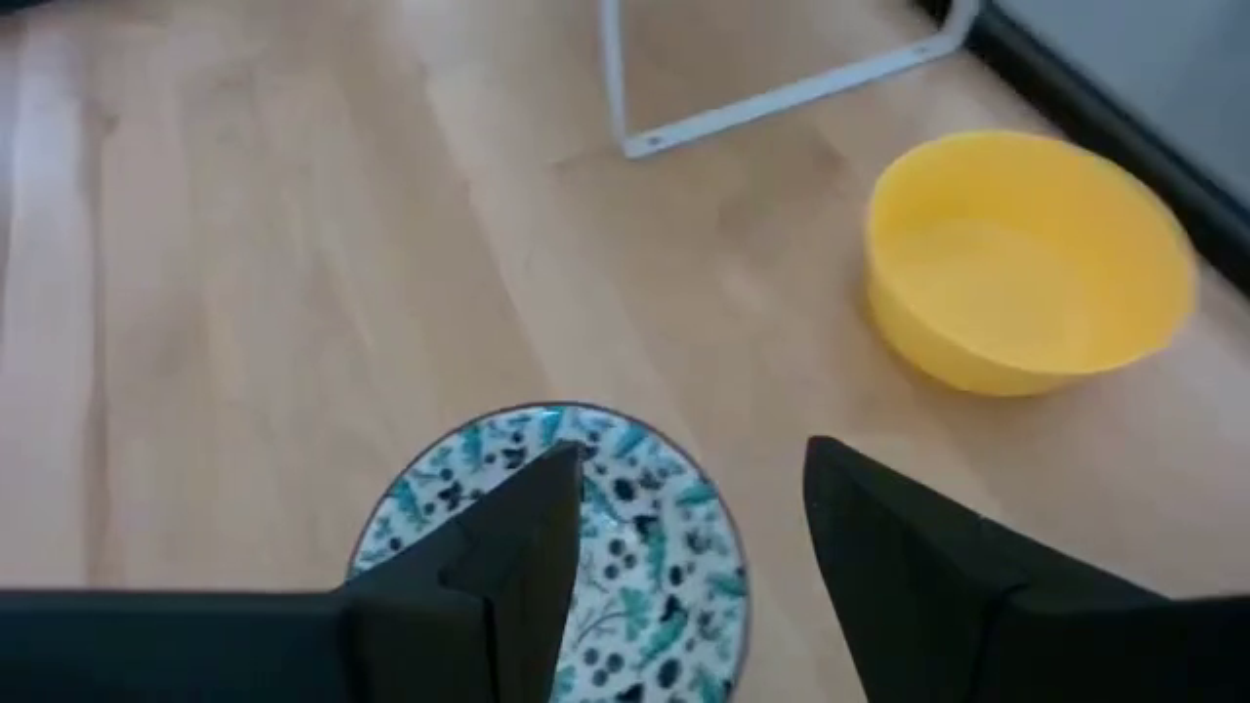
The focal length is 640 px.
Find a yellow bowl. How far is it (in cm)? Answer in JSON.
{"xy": [1036, 272], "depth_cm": 28.8}
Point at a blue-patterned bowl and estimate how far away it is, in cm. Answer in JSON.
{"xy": [653, 647], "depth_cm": 21.3}
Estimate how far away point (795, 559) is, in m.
0.237
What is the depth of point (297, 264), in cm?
32.0
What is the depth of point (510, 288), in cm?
30.5
